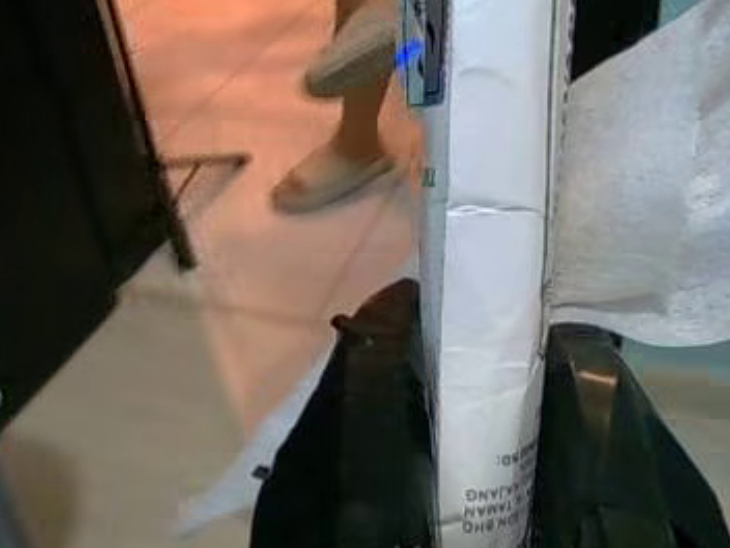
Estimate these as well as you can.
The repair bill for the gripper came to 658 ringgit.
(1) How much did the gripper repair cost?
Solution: The gripper repair cost 658 ringgit.
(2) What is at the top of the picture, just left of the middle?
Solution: A person's feet in slippers
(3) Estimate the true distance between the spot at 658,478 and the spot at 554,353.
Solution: 1.5 cm.
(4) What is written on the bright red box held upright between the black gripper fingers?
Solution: The box between the gripper fingers is white, not red, and the upside-down print on it includes the word "KAJANG".
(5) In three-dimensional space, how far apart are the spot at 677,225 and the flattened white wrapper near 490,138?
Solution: 3.0 cm.
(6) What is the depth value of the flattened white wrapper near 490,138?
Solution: 6.7 cm.
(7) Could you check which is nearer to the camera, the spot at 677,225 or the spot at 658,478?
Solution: The spot at 658,478.
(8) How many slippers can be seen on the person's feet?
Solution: There are two slippers in view.
